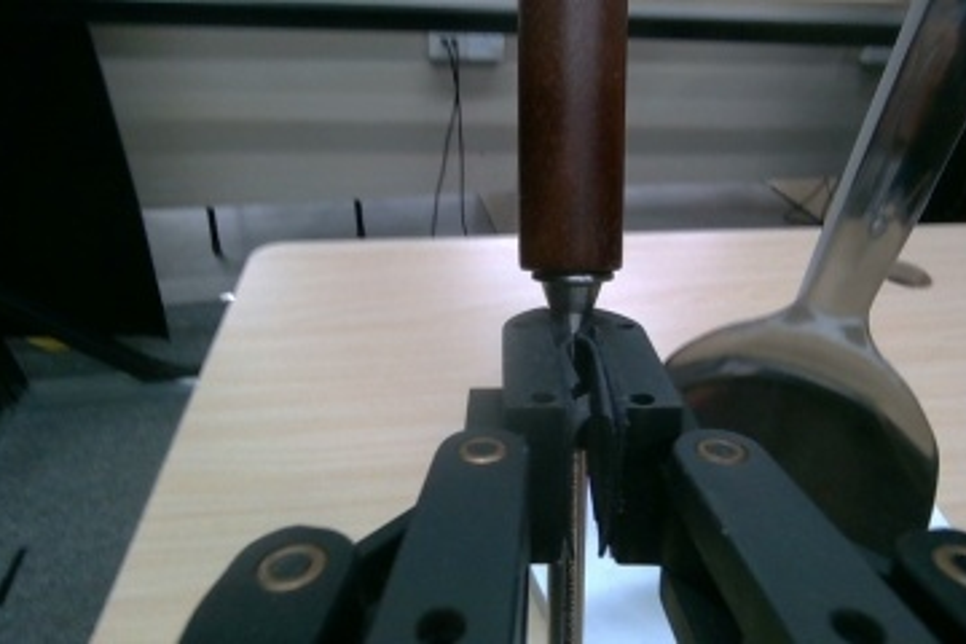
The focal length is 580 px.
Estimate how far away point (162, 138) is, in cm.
126.4
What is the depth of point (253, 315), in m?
0.400
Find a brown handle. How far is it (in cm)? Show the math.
Location: (572, 30)
Endpoints: (519, 138), (623, 138)
Size in pixels = 623 - 519 = 104 px
True size: about 1.8 cm
Depth = focal length * true size / size in pixels = 580 * 1.8 / 104 = 10.0 cm
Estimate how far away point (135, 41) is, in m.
1.151
